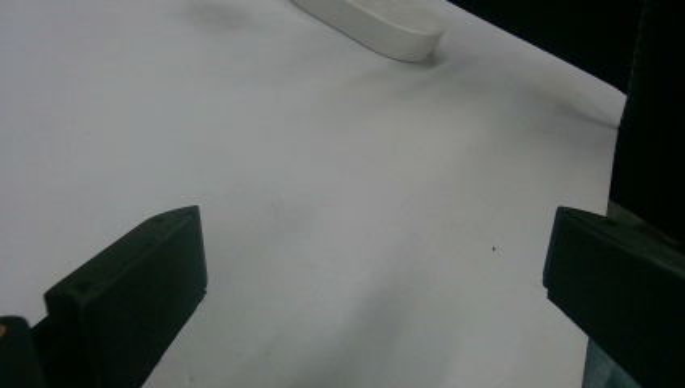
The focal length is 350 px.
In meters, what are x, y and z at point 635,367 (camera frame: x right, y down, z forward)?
(0.056, 0.033, 0.067)

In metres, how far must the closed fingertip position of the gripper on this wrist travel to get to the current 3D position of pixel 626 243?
0.065

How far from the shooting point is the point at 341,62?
31.0 cm

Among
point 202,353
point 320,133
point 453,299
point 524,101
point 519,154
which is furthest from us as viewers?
point 524,101

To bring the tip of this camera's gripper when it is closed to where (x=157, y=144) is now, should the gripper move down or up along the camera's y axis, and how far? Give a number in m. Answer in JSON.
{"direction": "up", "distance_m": 0.034}

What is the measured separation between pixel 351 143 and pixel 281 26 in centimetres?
15.9

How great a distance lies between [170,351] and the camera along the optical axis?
0.416ft

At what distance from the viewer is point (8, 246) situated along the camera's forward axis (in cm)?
13.5

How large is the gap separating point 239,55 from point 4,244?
0.193 meters

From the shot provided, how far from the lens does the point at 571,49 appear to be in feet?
1.823

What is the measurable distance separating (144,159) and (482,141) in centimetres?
24.5

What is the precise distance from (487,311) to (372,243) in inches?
2.66

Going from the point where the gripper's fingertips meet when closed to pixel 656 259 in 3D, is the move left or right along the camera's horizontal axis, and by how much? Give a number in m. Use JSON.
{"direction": "right", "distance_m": 0.047}

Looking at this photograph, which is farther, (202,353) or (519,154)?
(519,154)

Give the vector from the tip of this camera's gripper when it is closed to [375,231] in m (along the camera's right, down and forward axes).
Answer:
(0.008, 0.013, 0.079)

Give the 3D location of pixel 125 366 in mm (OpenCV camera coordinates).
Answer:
(-38, 30, 61)

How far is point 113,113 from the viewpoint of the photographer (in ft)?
0.637

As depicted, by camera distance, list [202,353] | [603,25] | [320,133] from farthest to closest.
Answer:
[603,25] > [320,133] > [202,353]

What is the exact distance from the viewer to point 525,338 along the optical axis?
174mm

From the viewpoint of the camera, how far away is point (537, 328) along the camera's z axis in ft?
0.589

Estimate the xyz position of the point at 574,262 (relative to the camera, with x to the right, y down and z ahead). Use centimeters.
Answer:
(5.2, 1.5, 7.9)

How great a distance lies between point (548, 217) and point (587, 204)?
0.176 ft

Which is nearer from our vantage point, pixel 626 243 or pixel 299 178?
pixel 626 243

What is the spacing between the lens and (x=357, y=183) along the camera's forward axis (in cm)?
21.3

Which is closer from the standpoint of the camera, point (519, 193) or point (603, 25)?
point (519, 193)

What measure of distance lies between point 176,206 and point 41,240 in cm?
5.2

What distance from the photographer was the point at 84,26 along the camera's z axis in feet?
0.784
